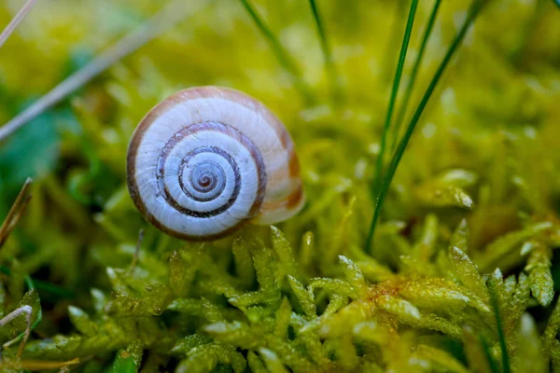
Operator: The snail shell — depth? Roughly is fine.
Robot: 57 mm.
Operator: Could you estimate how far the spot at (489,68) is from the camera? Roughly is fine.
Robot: 76 mm.
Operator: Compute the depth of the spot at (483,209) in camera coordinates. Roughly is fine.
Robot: 65 mm.
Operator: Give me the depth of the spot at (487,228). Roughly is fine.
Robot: 65 mm.
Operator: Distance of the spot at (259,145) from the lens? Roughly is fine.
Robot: 58 mm.
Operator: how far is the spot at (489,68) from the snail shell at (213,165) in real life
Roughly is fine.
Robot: 36 mm.
